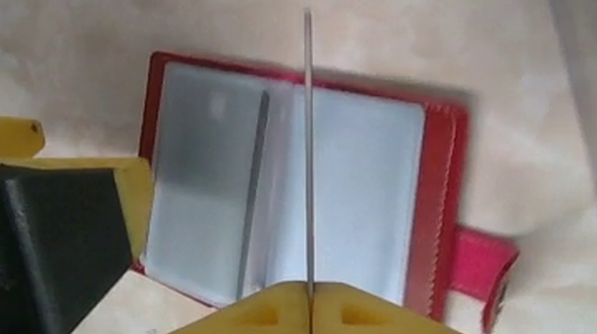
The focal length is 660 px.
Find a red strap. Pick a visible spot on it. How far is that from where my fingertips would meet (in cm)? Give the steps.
Where the fingertips would meet: pixel (314, 317), depth ≈ 9.3 cm
Red strap: pixel (484, 258), depth ≈ 21.3 cm
Ahead = object depth - fingertip depth = 21.3 - 9.3 = 12.0 cm
Right of the fingertips ≈ 5.6 cm
Down from the fingertips ≈ 2.6 cm
Distance = √(ahead² + right² + down²) = √(12.0² + 5.6² + 2.6²) = 13.5 cm
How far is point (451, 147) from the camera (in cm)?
21.9
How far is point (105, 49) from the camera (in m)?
0.339
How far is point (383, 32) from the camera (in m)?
0.241
